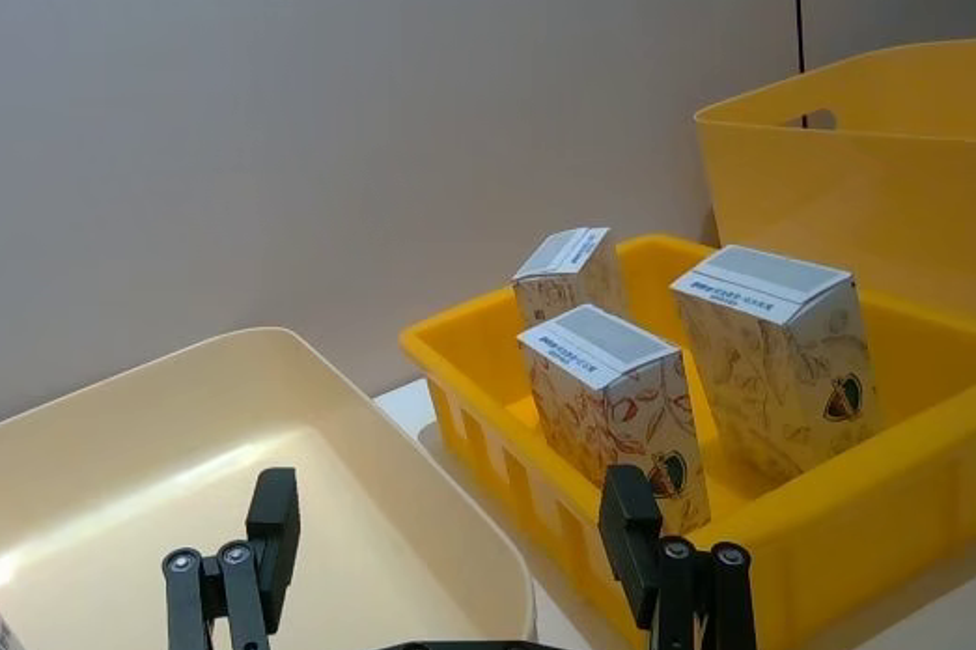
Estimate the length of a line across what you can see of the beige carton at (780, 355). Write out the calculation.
True span ~ 6.9 cm
Edges: (702, 379), (863, 330)
Span in the image = sqrt((863 - 702)**2 + (379 - 330)**2) = 168 px
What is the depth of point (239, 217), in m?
0.448
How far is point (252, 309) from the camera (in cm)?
47.0
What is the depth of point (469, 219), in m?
0.505
